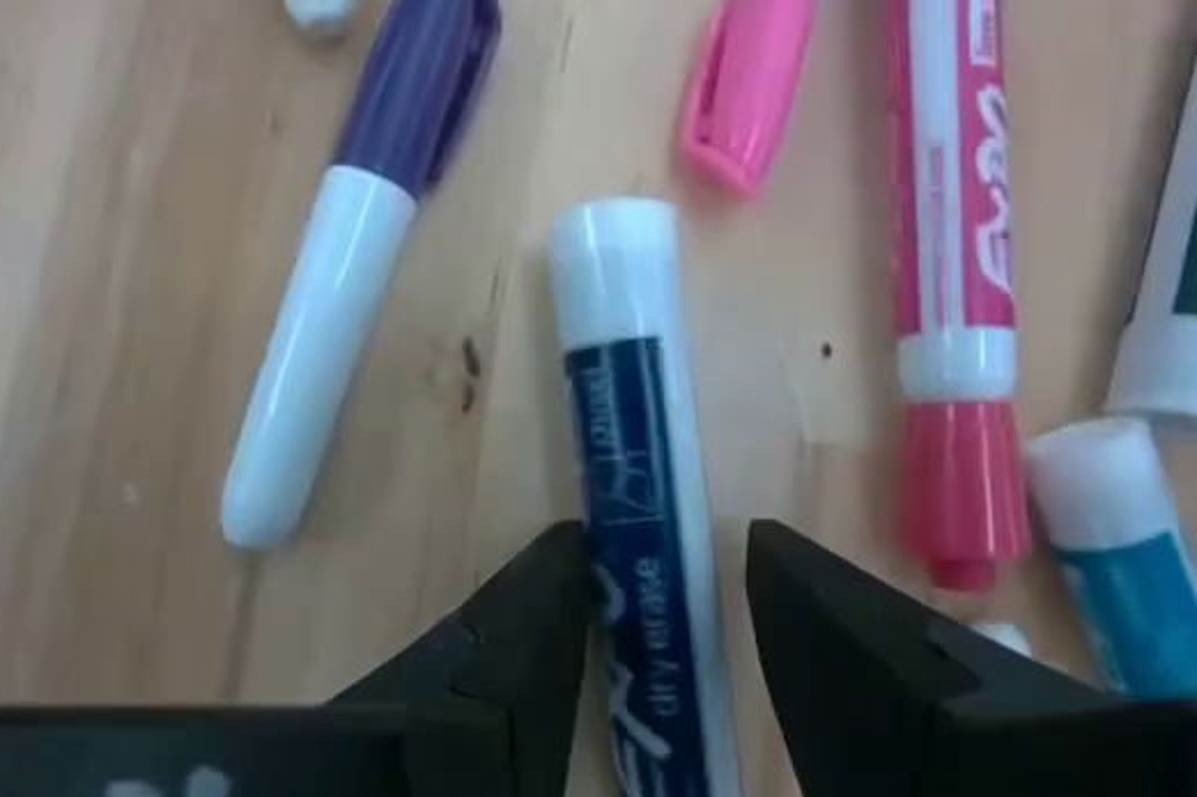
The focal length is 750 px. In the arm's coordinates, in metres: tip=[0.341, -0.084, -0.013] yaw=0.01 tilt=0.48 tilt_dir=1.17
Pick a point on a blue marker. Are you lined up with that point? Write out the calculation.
Blue marker: at (1092, 462)
Spot straight below the gripper: (664, 542)
Offset right in the picture ≈ 0.063 m
Offset up in the picture ≈ 0.011 m
Picture right, in the arm's axes = (cos(yaw), sin(yaw)) = (cos(0.01), sin(0.01)) = (1.000, 0.010)
Picture up, in the arm's axes = (-sin(yaw), cos(yaw)) = (-0.010, 1.000)
Move = offset right · picture right + offset up · picture up = 0.063 · (1.000, 0.010) + 0.011 · (-0.010, 1.000) = (0.063, 0.012) m
Goal = tip + move = (0.341, -0.084) + (0.063, 0.012) = (0.404, -0.072) m
Length of the move = √(0.063² + 0.012²) = 0.064 m
Lined up (within 0.02 m)? 0.064 ≥ 0.02, so no
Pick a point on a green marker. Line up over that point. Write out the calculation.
Green marker: at (1184, 359)
Spot straight below the gripper: (664, 542)
Offset right in the picture ≈ 0.080 m
Offset up in the picture ≈ 0.028 m
Picture right, in the arm's axes = (cos(yaw), sin(yaw)) = (cos(0.01), sin(0.01)) = (1.000, 0.010)
Picture up, in the arm's axes = (-sin(yaw), cos(yaw)) = (-0.010, 1.000)
Move = offset right · picture right + offset up · picture up = 0.080 · (1.000, 0.010) + 0.028 · (-0.010, 1.000) = (0.080, 0.029) m
Goal = tip + move = (0.341, -0.084) + (0.080, 0.029) = (0.421, -0.055) m
Length of the move = √(0.080² + 0.029²) = 0.085 m
Lined up before moving (within 0.02 m)? 0.085 ≥ 0.02, so no
